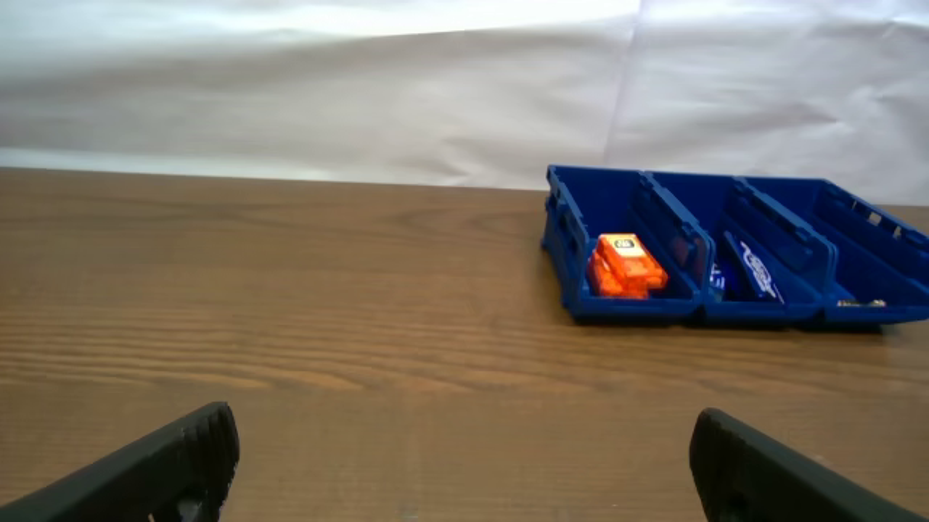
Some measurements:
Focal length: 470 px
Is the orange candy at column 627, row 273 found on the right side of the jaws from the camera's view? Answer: Yes.
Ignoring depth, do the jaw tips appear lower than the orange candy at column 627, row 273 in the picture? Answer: Yes.
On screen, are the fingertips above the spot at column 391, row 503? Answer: Yes.
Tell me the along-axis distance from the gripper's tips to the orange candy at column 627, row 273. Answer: 272 millimeters from the fingertips.
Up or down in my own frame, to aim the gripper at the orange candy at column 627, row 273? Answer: Move down.
